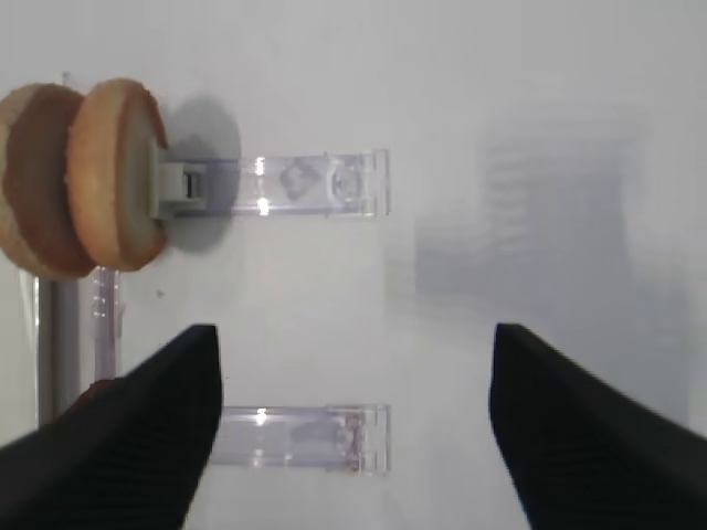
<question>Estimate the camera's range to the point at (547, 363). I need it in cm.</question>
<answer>Its depth is about 9.8 centimeters.</answer>
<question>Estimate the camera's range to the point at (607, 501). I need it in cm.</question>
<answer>Its depth is about 7.2 centimeters.</answer>
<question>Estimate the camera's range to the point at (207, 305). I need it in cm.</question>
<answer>Its depth is about 32.5 centimeters.</answer>
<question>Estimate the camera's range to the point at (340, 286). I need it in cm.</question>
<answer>Its depth is about 31.7 centimeters.</answer>
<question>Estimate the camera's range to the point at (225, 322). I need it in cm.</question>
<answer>Its depth is about 32.4 centimeters.</answer>
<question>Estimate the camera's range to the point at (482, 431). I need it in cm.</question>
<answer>Its depth is about 31.3 centimeters.</answer>
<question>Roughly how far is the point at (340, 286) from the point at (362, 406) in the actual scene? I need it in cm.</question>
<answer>Estimated: 7.2 centimeters.</answer>
